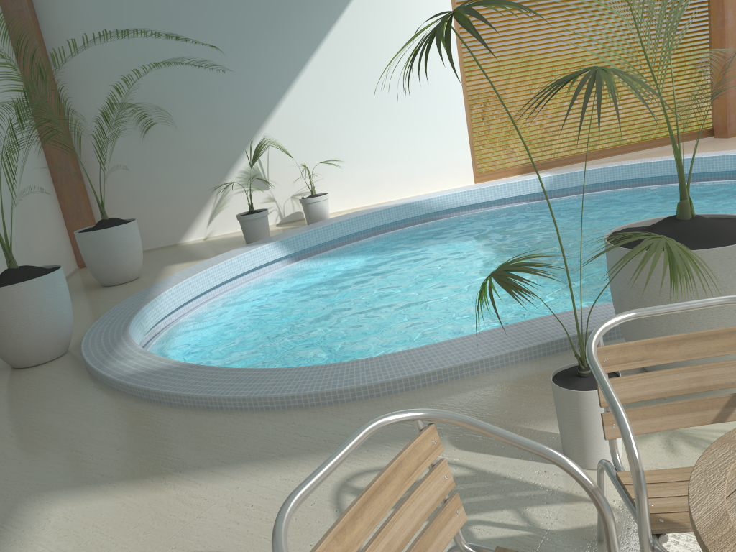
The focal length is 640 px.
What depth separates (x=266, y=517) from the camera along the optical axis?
7.83 feet

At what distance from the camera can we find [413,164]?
933cm

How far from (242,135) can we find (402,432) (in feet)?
22.3

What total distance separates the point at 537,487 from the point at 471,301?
2.99 meters

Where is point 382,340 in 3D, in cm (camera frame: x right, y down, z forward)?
(11, 47, 470)

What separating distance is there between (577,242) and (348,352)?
3035mm

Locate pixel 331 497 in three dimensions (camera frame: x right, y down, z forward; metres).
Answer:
(-0.14, 0.85, 2.44)

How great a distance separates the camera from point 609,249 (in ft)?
6.91

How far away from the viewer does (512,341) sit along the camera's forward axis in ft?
11.1

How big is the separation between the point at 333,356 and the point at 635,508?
3.13 metres

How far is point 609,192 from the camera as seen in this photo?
341 inches

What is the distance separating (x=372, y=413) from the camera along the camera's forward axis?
3.04 metres

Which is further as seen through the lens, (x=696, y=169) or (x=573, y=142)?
(x=573, y=142)

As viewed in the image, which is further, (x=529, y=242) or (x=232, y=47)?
(x=232, y=47)

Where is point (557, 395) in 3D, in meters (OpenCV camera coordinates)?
(0.69, 0.43, 2.31)

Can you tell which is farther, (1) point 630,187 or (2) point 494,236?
(1) point 630,187

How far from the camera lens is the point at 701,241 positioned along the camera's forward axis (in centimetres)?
259

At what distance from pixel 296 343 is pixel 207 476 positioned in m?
2.23

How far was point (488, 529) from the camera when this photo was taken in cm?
211

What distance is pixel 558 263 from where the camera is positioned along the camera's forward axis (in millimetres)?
5822

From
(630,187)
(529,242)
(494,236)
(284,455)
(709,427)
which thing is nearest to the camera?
(709,427)

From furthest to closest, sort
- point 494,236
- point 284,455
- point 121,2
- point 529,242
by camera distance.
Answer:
1. point 121,2
2. point 494,236
3. point 529,242
4. point 284,455

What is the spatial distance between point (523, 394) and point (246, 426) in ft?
4.42
